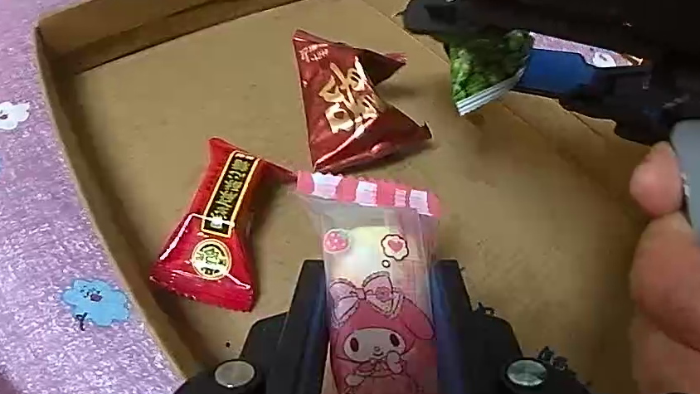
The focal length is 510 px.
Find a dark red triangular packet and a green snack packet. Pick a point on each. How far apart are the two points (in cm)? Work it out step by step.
Dark red triangular packet: at (352, 107), depth ~ 21.3 cm
Green snack packet: at (488, 74), depth ~ 18.6 cm
Offset across the image ~ 5.3 cm
Depth offset = 21.3 - 18.6 = 2.7 cm
Straight-line distance = sqrt(offset across the image**2 + depth offset**2) = sqrt(5.3**2 + 2.7**2) = 5.9 cm
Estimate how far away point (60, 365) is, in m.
0.13
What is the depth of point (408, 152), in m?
0.23
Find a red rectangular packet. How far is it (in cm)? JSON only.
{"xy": [219, 231], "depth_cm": 16.6}
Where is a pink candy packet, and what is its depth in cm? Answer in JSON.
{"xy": [376, 381], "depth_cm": 10.1}
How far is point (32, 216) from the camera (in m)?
0.17
